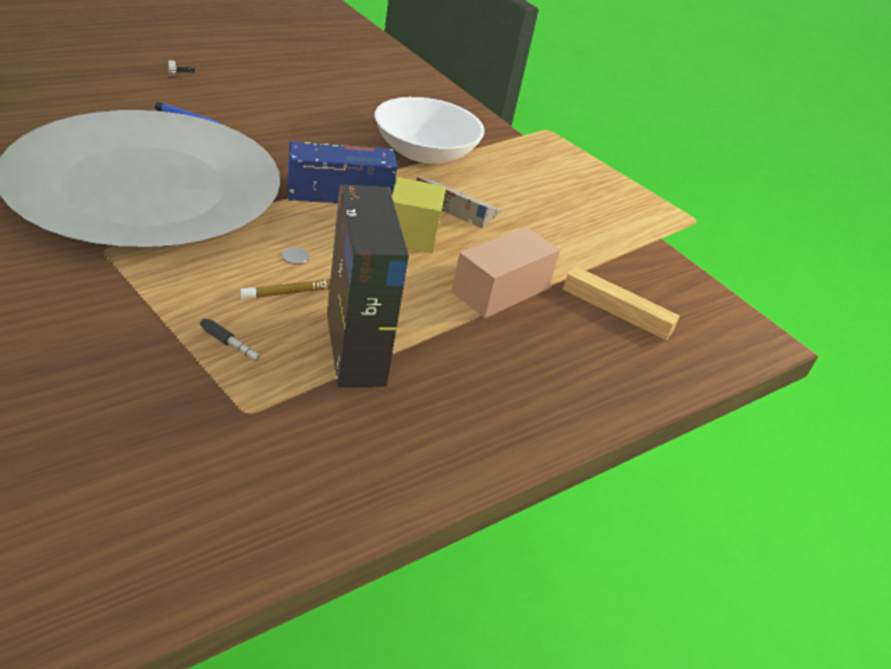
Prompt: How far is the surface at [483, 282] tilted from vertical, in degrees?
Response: 1°

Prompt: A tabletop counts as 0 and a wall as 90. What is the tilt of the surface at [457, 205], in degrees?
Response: 89°

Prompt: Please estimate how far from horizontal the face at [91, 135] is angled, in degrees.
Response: 15°

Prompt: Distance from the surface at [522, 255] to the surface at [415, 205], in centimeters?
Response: 10.9 cm

